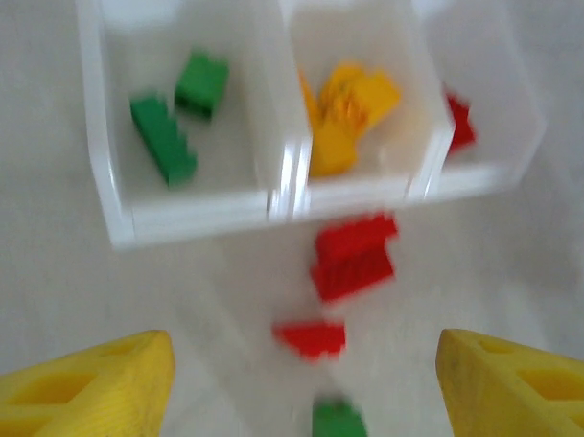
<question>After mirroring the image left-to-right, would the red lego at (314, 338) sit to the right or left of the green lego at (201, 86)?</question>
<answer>left</answer>
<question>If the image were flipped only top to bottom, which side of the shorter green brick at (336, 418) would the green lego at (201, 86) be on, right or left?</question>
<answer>left</answer>
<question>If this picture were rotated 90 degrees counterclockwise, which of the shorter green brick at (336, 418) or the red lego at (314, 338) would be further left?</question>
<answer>the red lego</answer>
